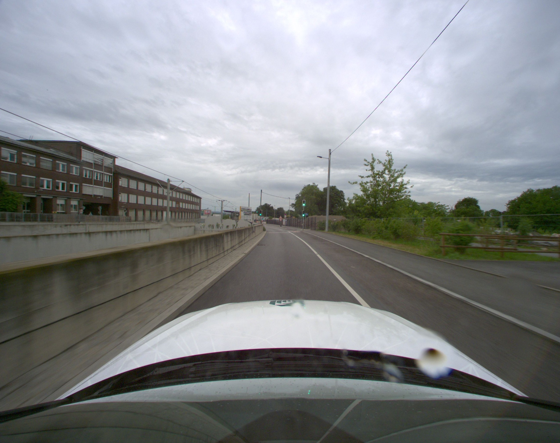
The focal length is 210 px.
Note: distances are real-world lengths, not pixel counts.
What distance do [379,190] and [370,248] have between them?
24.1 meters

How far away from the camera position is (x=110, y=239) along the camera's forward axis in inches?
565

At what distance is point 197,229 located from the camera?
28787 millimetres

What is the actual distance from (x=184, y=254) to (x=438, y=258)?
9040mm

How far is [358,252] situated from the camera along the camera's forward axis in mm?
9595

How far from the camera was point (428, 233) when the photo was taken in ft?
38.4

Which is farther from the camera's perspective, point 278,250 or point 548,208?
point 548,208

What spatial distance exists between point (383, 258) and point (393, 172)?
3113 centimetres

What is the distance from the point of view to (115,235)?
14.8 metres

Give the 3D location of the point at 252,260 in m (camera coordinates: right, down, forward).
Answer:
(-1.20, 1.53, 7.99)

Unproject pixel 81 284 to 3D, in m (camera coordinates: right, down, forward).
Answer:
(-2.35, 0.74, 2.44)

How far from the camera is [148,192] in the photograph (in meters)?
72.7

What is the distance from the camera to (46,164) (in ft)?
132

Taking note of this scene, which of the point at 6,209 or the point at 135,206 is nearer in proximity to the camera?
the point at 6,209

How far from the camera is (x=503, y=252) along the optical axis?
328 inches

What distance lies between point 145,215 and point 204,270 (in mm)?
79648

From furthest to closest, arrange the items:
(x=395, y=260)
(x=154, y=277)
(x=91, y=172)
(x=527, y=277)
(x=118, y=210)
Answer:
1. (x=118, y=210)
2. (x=91, y=172)
3. (x=395, y=260)
4. (x=527, y=277)
5. (x=154, y=277)

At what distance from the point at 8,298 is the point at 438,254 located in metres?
11.4

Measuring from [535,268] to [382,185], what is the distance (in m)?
29.0

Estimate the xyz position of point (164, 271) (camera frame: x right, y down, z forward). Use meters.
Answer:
(-2.36, 1.00, 4.15)

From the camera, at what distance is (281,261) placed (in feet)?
26.1

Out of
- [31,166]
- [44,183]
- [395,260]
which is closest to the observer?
[395,260]
